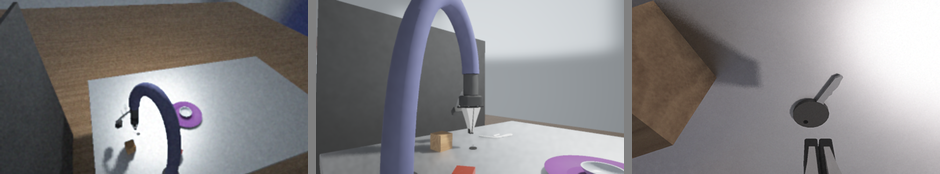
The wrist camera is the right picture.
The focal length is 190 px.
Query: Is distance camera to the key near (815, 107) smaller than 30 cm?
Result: yep
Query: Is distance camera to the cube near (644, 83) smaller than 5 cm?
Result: nope
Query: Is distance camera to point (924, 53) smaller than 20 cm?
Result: yep
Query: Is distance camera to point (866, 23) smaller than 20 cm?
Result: yep
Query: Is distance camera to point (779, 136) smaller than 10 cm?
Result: nope
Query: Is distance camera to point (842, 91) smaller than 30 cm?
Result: yep
